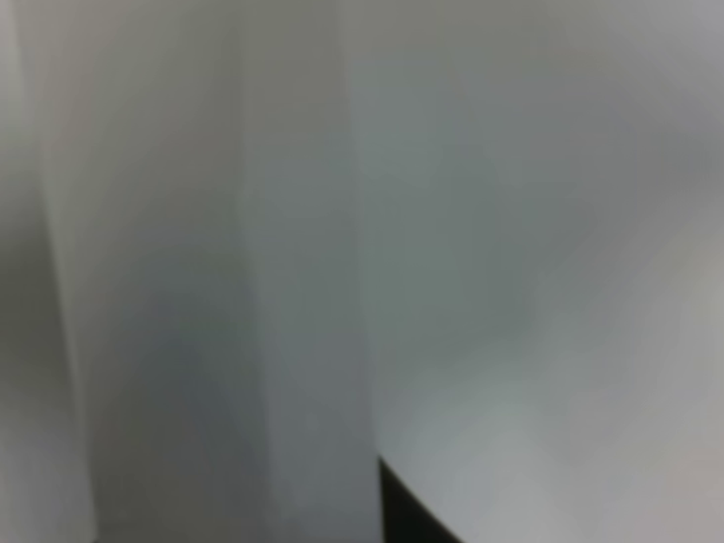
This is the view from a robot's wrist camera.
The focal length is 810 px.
The camera is separated from the spot at pixel (514, 203) by 164 mm.
The spot at pixel (493, 92) has a depth from the camera of 162 mm.
The straight-line distance between the spot at pixel (701, 396) and the spot at pixel (585, 333) is 29 mm.
The spot at pixel (701, 396) is at a depth of 172 mm.
